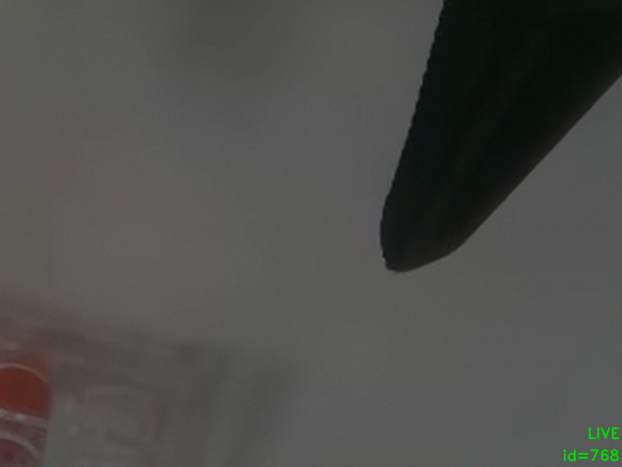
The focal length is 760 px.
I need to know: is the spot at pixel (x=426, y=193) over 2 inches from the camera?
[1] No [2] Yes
[2] Yes
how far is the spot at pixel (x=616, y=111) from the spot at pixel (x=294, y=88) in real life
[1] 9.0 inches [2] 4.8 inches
[2] 4.8 inches
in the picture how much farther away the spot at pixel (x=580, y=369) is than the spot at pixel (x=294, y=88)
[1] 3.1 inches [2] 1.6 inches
[1] 3.1 inches
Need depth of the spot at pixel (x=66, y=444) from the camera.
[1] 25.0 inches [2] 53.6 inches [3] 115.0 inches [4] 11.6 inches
[4] 11.6 inches
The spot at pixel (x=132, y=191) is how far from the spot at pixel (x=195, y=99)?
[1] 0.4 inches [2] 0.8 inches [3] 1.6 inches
[3] 1.6 inches
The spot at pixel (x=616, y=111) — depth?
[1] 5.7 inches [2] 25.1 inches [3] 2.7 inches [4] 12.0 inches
[4] 12.0 inches
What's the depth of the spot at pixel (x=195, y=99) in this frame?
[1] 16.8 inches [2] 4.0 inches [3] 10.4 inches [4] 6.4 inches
[3] 10.4 inches
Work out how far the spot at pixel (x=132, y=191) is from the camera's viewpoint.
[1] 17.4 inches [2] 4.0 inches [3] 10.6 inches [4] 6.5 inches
[3] 10.6 inches
